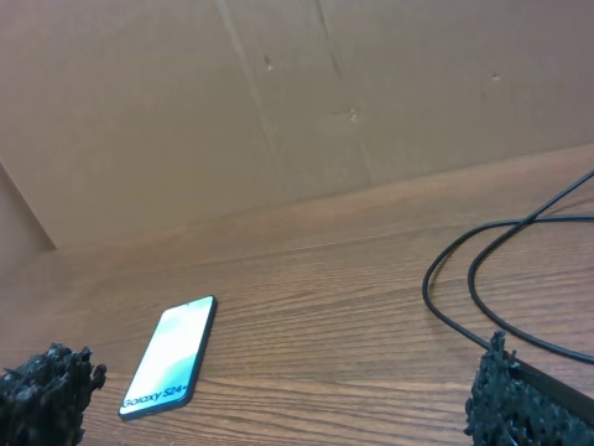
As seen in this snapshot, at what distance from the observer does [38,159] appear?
0.860 meters

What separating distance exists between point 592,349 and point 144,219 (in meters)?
0.783

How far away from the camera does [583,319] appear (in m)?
0.300

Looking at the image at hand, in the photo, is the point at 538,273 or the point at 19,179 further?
the point at 19,179

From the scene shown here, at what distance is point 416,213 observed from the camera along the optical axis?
0.521 meters

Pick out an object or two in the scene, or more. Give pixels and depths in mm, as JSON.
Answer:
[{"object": "brown cardboard wall", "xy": [326, 99], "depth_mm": 602}]

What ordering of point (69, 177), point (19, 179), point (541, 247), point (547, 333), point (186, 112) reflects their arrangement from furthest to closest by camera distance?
point (19, 179) → point (69, 177) → point (186, 112) → point (541, 247) → point (547, 333)

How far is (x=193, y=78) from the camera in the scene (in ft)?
2.136

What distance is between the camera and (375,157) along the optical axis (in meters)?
0.623

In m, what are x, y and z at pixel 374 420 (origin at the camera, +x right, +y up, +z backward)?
(0.055, -0.140, -0.287)

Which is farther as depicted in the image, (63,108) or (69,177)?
(69,177)

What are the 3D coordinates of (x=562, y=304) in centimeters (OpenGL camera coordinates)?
(20.7, -6.3, -31.8)

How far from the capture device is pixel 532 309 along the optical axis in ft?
1.063

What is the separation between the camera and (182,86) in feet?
2.178

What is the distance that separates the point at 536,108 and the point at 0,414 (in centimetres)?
60.8

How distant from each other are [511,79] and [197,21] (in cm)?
45.1

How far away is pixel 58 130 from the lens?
0.799 meters

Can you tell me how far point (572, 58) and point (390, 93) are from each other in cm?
21.5
